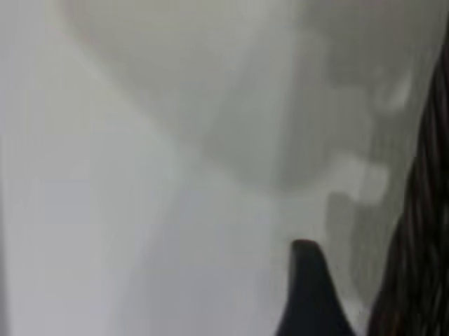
Query: For this image, determine the depth of the surface at (437,11).
Result: ~8.5 inches
Query: For this image, determine the depth of the surface at (378,247).
Result: ~9.2 inches
Query: For this image, determine the depth of the surface at (129,300).
Result: ~11.6 inches
Query: For this image, determine the depth of the surface at (166,51).
Result: ~10.7 inches
